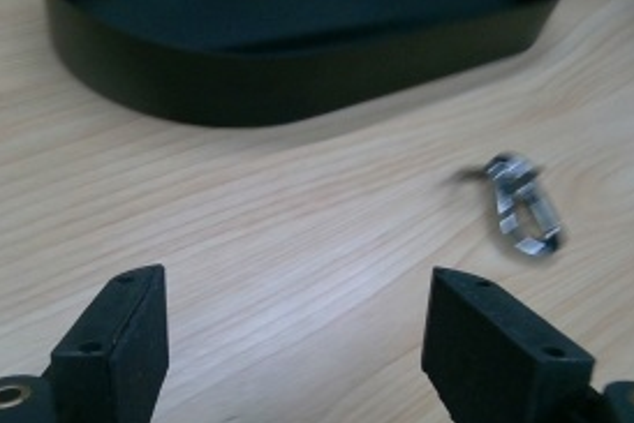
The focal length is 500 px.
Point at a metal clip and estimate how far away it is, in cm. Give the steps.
Location: (510, 169)
Endpoints: (497, 216), (544, 196)
Span in the image = √((544 - 497)² + (216 - 196)²) = 51 px
Real span ≈ 1.9 cm
Depth = focal length × real span / span in the image = 500 × 1.9 / 51 = 18.6 cm
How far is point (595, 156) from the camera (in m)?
0.222
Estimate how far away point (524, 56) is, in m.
0.273
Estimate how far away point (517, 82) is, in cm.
25.4
